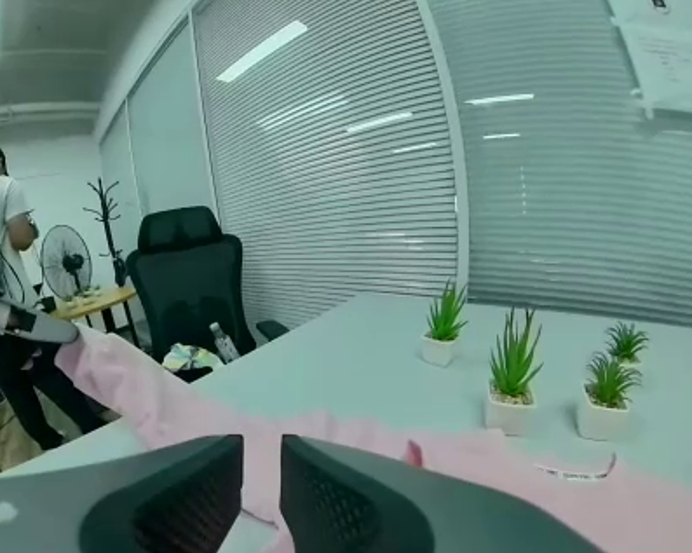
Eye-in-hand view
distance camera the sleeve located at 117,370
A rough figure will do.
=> 8 inches.
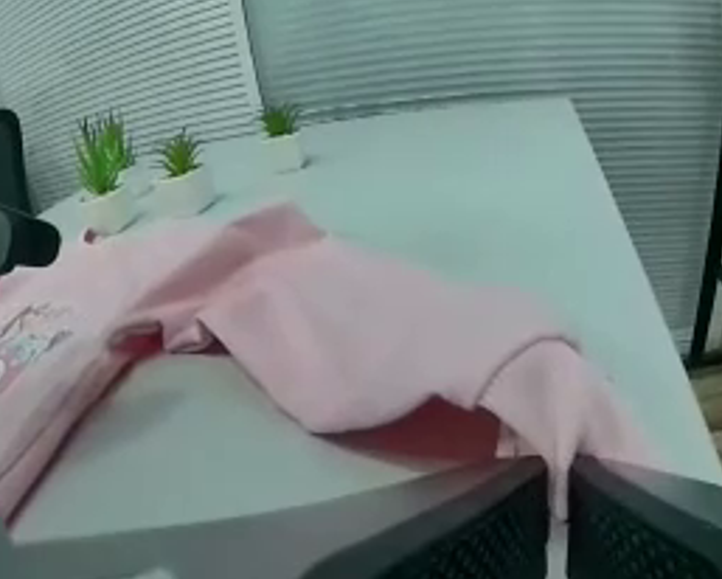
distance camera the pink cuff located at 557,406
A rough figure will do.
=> 4 inches.
